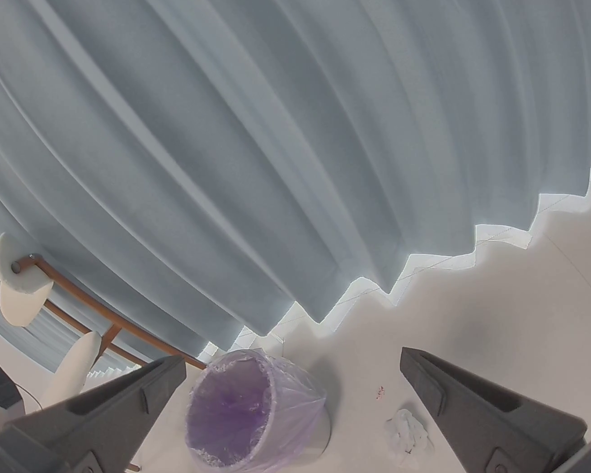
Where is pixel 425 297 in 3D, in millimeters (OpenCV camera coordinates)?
(330, 153, 536)

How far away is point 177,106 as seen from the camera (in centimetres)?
36.4

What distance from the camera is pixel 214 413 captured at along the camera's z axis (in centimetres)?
41.6

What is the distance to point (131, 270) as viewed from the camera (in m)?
0.577

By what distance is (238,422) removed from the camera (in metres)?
0.406

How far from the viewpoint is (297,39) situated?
32.3 centimetres

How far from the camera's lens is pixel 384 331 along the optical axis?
0.536m

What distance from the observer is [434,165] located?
384 millimetres

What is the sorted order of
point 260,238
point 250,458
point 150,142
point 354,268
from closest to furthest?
point 250,458 < point 150,142 < point 260,238 < point 354,268

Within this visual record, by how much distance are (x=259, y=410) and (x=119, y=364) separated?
1227 millimetres

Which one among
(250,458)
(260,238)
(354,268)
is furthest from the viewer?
(354,268)

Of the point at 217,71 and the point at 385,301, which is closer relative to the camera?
the point at 217,71

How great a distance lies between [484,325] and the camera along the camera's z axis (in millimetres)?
397

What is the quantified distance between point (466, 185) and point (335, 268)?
387 mm

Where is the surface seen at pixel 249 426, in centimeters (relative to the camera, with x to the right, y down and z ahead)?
(-9.7, 39.3, 39.3)

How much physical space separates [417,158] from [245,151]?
1.064 ft

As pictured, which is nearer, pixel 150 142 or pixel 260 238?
pixel 150 142

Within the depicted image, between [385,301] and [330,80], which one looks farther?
[385,301]

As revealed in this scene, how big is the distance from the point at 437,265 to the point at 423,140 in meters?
0.363

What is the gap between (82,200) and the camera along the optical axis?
1.551 ft

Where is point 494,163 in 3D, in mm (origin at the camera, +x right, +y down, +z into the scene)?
(397, -149, 369)

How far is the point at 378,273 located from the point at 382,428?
352 millimetres

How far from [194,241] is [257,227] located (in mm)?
184
